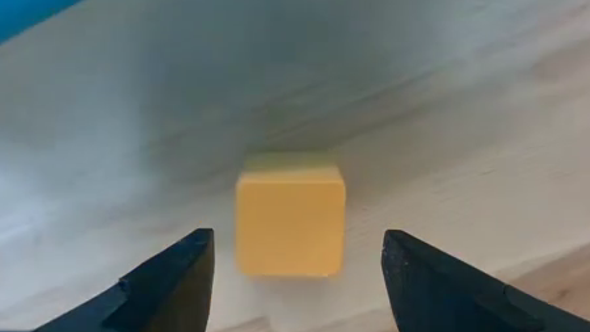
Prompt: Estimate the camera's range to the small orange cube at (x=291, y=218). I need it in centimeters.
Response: 11.7

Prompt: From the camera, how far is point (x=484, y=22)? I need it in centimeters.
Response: 13.3

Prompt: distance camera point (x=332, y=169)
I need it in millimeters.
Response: 127

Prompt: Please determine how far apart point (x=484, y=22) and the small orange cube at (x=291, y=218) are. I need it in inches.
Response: 3.3

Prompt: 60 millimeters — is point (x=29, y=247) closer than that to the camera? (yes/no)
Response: no

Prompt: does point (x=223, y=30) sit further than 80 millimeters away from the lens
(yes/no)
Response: yes

